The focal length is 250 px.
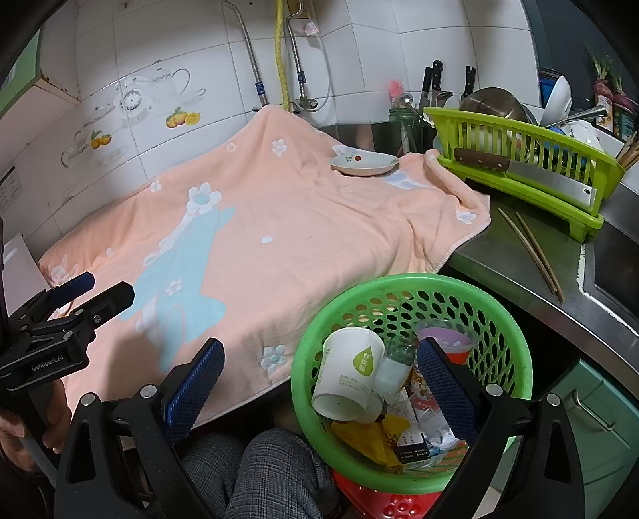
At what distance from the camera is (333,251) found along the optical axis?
1.088ft

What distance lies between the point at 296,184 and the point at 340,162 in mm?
161

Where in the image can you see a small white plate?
(364, 164)

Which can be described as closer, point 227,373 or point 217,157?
point 227,373

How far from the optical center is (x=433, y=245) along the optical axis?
1.039 ft

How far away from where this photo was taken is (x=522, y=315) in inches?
9.55

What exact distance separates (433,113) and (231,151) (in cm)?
51.8

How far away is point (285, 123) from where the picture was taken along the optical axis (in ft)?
1.88

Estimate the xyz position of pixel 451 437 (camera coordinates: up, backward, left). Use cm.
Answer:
(-20.4, -21.7, -16.3)

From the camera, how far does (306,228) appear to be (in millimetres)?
394

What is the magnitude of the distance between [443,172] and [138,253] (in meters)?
0.70

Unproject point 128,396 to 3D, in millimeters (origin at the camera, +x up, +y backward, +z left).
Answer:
(-143, -190, 218)

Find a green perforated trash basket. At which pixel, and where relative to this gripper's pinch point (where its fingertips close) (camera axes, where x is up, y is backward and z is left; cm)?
(407,288), offset (1.3, -19.4, -12.2)

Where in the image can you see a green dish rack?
(519, 160)

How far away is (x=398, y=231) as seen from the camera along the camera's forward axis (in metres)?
0.33

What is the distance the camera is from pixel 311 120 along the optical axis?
704mm

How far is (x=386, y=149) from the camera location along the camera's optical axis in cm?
66.8

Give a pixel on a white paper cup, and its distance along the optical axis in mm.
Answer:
(350,369), 215 mm

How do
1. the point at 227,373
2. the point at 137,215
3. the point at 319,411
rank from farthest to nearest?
the point at 137,215 → the point at 227,373 → the point at 319,411

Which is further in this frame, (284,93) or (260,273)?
(284,93)

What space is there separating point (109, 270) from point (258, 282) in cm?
45.9

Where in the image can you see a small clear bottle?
[393, 367]
